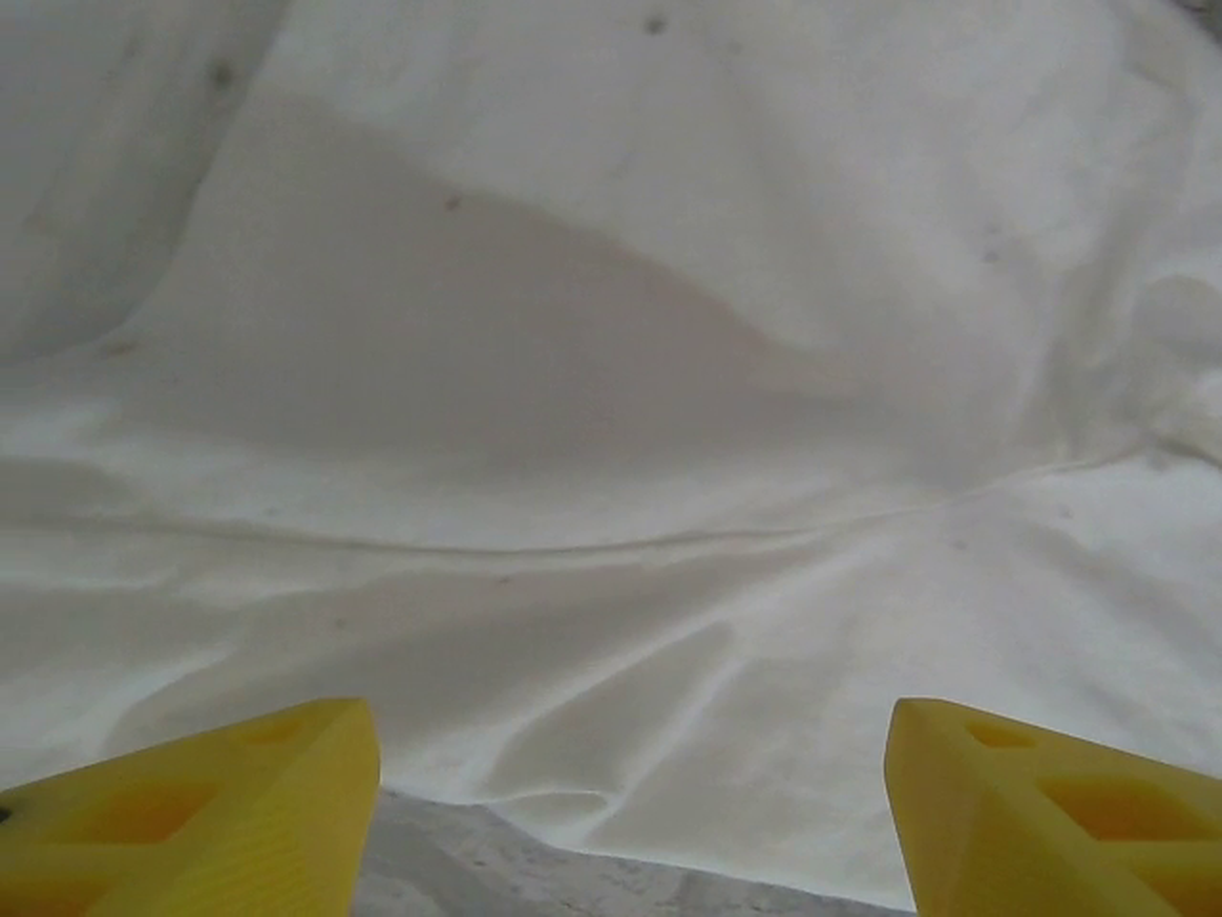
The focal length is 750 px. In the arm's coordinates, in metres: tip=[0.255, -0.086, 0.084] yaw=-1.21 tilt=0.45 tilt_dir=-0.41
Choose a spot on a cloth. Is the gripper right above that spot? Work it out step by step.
Cloth: at (631, 390)
Where the gripper would land: (523, 584)
Error right in the picture ~ 0.024 m
Error up in the picture ~ 0.041 m
Picture right, in the arm's axes = (cos(yaw), sin(yaw)) = (cos(-1.21), sin(-1.21)) = (0.353, -0.936)
Picture up, in the arm's axes = (-sin(yaw), cos(yaw)) = (0.936, 0.353)
Move = error right * picture right + error up * picture up = 0.024 * (0.353, -0.936) + 0.041 * (0.936, 0.353) = (0.047, -0.008) m
New position = tip + move = (0.255, -0.086) + (0.047, -0.008) = (0.302, -0.094) m
Length of the move = sqrt(0.047**2 + (-0.008)**2) = 0.048 m
Lined up (within 0.02 m)? 0.048 >= 0.02, so no
